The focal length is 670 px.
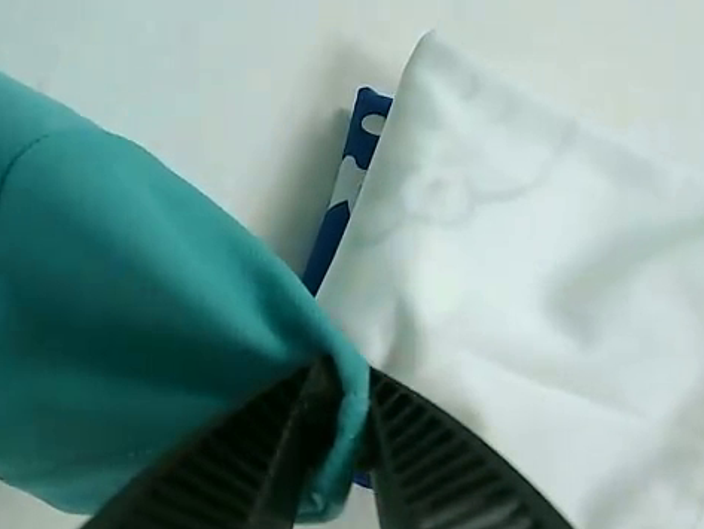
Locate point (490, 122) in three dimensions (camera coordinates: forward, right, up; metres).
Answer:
(0.226, 0.047, 0.048)

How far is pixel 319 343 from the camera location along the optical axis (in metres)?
0.143

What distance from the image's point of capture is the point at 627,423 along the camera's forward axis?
0.204 meters

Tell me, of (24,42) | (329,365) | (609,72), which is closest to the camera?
(329,365)

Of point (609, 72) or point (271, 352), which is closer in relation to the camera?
point (271, 352)

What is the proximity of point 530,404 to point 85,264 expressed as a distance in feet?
0.416

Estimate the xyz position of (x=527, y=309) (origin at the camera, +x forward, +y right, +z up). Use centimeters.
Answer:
(20.3, 5.4, -1.4)

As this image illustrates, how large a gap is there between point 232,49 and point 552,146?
5.22 inches

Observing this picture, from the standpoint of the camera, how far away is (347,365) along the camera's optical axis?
0.136 metres

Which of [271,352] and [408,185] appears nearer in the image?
[271,352]

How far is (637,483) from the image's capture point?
0.201 meters

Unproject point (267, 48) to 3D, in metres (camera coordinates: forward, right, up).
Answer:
(0.278, -0.034, 0.088)

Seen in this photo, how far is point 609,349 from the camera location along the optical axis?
20.5 centimetres

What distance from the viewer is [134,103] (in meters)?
0.257

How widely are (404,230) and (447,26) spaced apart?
0.143 meters

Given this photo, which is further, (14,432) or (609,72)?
(609,72)

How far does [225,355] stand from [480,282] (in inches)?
3.43

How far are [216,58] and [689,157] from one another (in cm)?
22.3

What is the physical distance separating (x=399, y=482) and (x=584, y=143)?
169 millimetres

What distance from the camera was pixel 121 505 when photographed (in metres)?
0.092

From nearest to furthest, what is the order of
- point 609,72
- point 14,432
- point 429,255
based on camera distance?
point 14,432 → point 429,255 → point 609,72

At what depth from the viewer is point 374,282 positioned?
7.76 inches

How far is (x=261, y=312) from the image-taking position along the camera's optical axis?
0.483 ft
